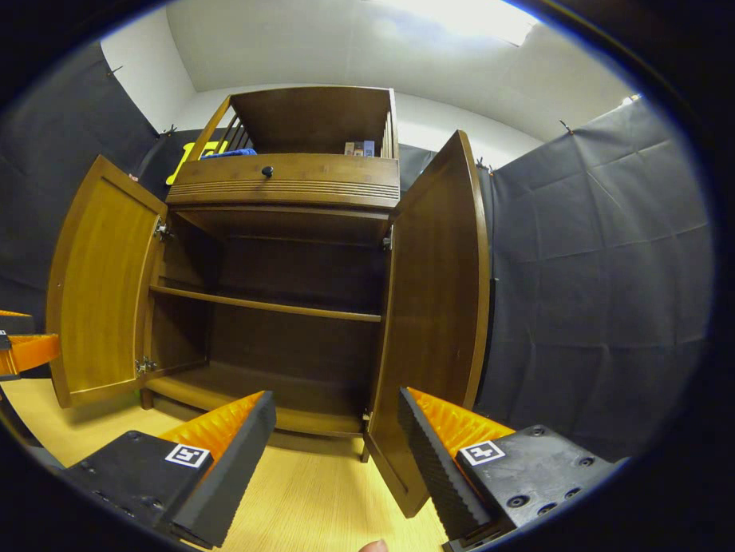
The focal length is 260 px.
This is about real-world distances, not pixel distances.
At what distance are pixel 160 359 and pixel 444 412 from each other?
2.226 feet

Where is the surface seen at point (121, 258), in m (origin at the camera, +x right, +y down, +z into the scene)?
(-0.480, -0.042, 0.329)

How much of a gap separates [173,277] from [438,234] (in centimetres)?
62.0

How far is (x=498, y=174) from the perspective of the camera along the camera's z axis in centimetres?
127.4

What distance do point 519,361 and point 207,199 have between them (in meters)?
1.274

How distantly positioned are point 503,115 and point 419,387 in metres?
3.096

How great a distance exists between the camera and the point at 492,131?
6.563 ft

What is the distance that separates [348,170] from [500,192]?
3.645 feet

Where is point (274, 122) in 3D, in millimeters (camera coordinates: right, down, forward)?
(-351, -708, 809)

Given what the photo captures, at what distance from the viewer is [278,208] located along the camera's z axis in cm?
50.2

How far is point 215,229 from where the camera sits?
0.662m

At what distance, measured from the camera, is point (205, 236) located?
0.659m

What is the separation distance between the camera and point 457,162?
0.244 meters

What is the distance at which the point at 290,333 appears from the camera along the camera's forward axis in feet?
2.616

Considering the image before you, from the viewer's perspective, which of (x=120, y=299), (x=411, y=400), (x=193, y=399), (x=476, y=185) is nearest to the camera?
(x=411, y=400)

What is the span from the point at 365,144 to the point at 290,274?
0.595 metres

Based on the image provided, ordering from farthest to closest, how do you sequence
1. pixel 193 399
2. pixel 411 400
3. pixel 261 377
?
1. pixel 261 377
2. pixel 193 399
3. pixel 411 400

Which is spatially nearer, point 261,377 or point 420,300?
point 420,300

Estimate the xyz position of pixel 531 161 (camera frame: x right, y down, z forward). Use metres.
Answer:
(0.878, -0.660, 1.009)

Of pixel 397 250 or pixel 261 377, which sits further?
pixel 261 377

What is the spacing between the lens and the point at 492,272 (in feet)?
3.975

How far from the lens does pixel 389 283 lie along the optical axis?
0.474 metres

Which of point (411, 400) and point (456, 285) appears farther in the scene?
point (456, 285)
